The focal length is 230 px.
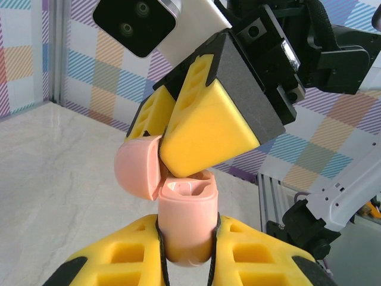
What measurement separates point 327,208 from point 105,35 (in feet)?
2.336

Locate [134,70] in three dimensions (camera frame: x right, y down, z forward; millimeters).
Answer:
(-163, -225, 718)

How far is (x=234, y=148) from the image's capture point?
3.76 inches

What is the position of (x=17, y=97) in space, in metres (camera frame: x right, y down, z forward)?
(-0.483, -0.132, 0.659)

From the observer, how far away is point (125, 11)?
0.140m

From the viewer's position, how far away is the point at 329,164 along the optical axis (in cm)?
71.5

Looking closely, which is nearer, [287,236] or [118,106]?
[287,236]

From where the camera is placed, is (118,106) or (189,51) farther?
(118,106)

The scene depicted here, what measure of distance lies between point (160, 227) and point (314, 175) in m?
0.787

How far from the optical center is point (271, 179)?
0.765 meters

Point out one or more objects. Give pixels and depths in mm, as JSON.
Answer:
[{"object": "pink charging case", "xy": [186, 214], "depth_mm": 71}]

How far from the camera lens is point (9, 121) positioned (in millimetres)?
602

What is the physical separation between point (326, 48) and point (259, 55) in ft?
0.331

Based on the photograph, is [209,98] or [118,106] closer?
[209,98]

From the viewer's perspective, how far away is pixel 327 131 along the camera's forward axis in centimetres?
67.0

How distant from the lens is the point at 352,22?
0.537m

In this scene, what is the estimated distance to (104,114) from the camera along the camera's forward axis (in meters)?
0.810

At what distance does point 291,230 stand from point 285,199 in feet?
0.897
